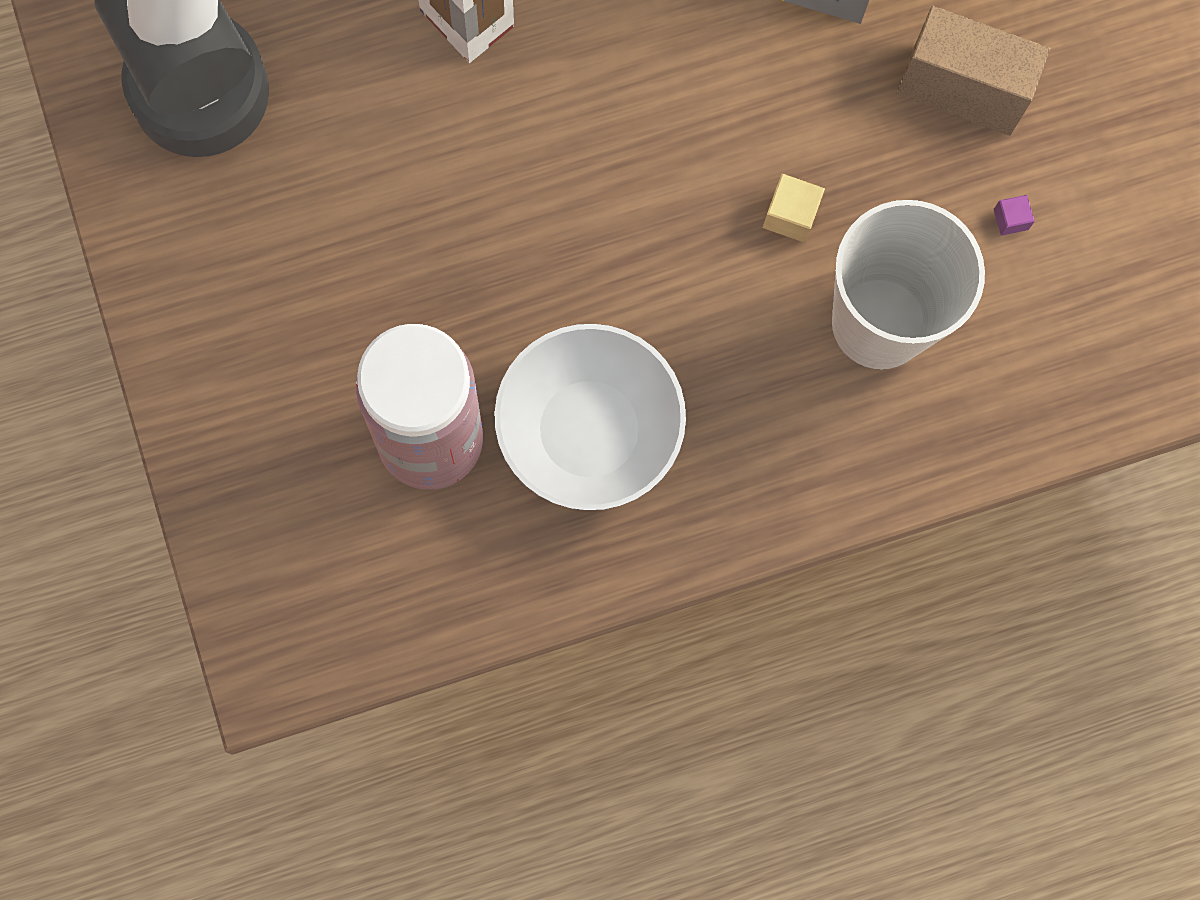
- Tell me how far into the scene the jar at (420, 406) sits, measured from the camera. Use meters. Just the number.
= 1.000
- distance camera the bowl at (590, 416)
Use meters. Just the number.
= 1.150
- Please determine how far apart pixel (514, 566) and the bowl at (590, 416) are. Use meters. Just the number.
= 0.098
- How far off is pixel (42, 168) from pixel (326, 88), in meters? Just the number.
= 0.721
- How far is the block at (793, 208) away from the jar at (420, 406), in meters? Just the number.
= 0.283
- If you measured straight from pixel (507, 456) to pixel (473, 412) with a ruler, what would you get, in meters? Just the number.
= 0.074
